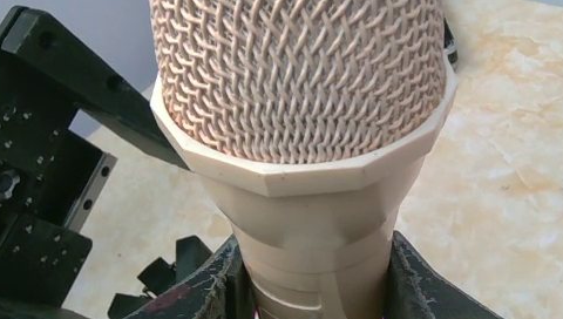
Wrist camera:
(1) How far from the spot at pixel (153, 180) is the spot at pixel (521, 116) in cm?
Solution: about 44 cm
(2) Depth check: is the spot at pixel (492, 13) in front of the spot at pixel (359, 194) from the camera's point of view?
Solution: no
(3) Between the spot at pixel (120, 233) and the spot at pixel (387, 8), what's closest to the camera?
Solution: the spot at pixel (387, 8)
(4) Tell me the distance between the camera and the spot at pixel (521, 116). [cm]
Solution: about 50 cm
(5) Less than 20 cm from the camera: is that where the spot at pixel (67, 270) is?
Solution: no
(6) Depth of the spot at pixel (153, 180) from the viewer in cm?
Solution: about 65 cm
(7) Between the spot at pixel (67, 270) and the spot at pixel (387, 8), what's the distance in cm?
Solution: about 25 cm
